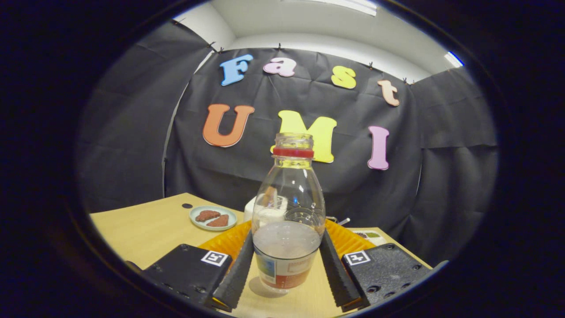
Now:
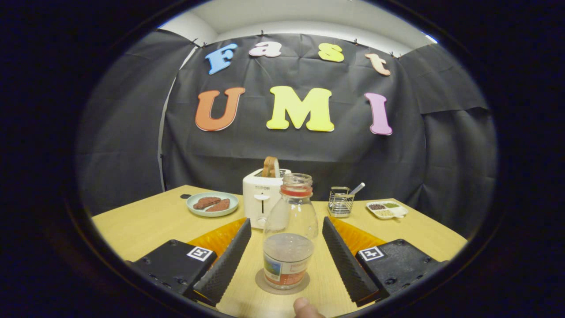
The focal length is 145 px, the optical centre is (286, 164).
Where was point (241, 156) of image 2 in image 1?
[243, 175]
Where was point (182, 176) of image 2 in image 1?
[184, 186]
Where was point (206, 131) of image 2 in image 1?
[212, 146]
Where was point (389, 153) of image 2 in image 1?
[382, 185]
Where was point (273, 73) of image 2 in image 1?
[283, 94]
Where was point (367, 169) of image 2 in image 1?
[357, 200]
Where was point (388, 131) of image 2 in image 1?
[384, 166]
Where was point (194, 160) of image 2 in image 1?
[197, 171]
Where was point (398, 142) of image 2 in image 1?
[392, 176]
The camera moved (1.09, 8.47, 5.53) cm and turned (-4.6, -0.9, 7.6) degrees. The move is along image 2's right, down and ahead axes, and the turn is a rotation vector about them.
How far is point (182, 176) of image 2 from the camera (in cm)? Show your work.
In image 1: (184, 186)
Lens distortion: too large to triangulate
Estimated depth ≈ 75.5 cm
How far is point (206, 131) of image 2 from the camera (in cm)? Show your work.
In image 1: (212, 146)
Lens distortion: too large to triangulate
Estimated depth ≈ 72.4 cm
